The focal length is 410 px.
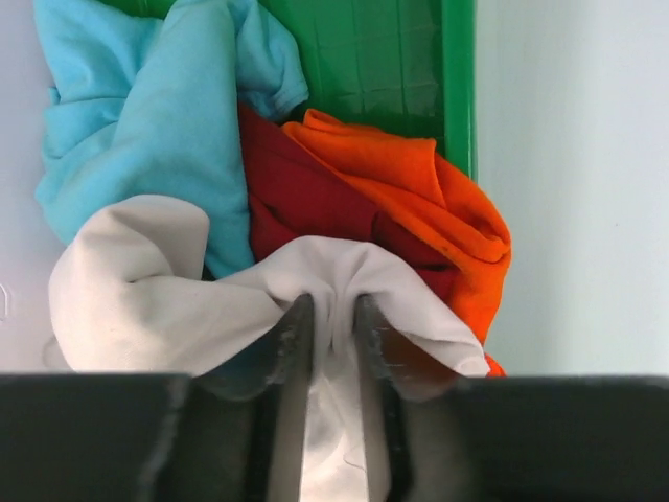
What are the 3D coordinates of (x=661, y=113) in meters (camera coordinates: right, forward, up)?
(0.150, 0.184, 0.063)

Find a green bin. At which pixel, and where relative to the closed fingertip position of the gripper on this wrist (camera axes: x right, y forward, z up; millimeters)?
[376, 63], offset (26, 76, 123)

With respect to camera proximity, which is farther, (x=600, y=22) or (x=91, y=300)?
(x=600, y=22)

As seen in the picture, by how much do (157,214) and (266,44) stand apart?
0.423 ft

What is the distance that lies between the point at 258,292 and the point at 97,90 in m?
0.184

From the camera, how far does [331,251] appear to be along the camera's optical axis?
0.492 ft

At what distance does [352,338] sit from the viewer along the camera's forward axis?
5.33 inches

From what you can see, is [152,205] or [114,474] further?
[152,205]

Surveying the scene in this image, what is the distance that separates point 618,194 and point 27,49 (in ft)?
1.117

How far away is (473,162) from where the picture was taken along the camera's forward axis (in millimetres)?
165

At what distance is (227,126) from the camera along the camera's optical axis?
0.202m

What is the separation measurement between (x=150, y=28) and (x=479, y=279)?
25.1 centimetres

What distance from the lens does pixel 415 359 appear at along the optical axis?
0.280 ft

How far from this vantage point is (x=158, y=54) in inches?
8.28

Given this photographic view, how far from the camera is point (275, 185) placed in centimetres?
19.5

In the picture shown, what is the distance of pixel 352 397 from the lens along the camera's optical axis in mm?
136

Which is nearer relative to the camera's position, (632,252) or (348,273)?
(348,273)

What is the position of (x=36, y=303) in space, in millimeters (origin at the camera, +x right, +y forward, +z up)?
(-186, 253, -32)
